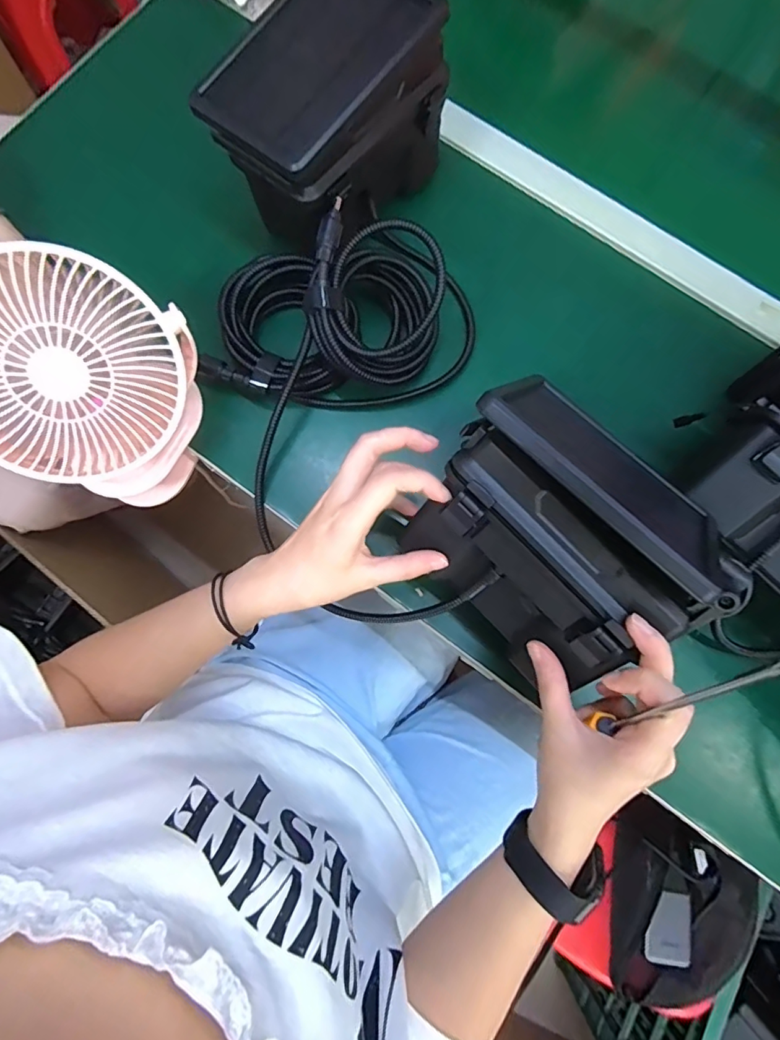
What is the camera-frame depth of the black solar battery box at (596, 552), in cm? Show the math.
Edges: (480, 397), (736, 608)
Actual size across the view ~ 21.4 cm
Apparent size = sqrt((736 - 480)**2 + (608 - 397)**2) = 332 px
Focal length ~ 490 px
Distance from the camera = focal length * actual size / apparent size = 490 * 21.4 / 332 = 31.6 cm
